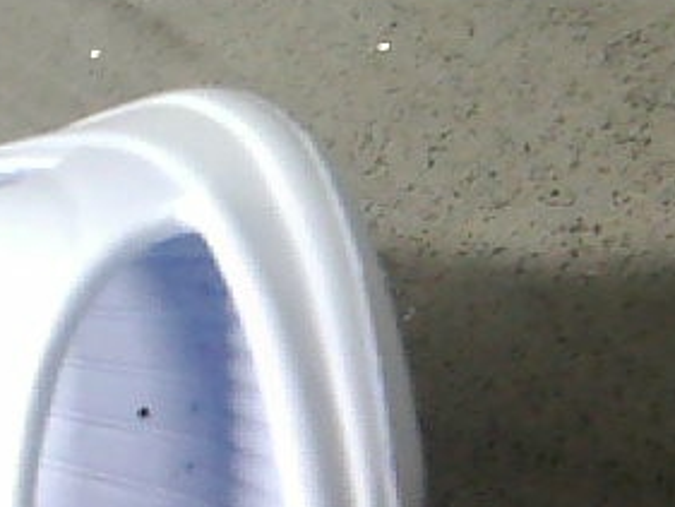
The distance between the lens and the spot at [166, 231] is 12.3 centimeters.
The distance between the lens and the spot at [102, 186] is 12.8 centimeters.
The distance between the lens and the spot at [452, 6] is 44.6 centimeters.
